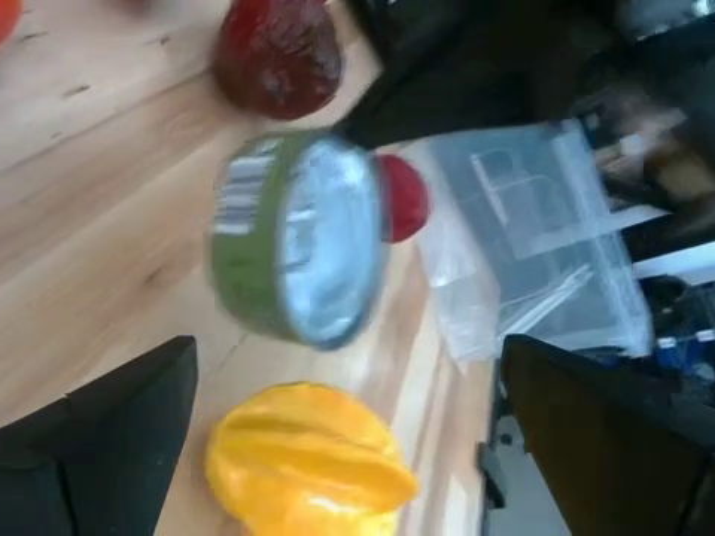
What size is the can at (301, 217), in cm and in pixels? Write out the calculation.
Physical span ≈ 7.2 cm
Opposite edges: (287, 340), (312, 132)
Span in the image = √((312 - 287)² + (340 - 132)²) = 209 px
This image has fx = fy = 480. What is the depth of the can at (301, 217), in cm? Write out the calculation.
Distance from the camera = focal length · physical span / span in the image = 480 · 7.2 / 209 = 16.5 cm
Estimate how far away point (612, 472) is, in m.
0.074
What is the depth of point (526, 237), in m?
0.407
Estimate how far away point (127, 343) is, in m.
0.196
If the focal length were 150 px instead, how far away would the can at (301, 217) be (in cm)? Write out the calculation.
Distance from the camera = focal length · physical span / span in the image = 150 · 7.2 / 209 = 5.2 cm
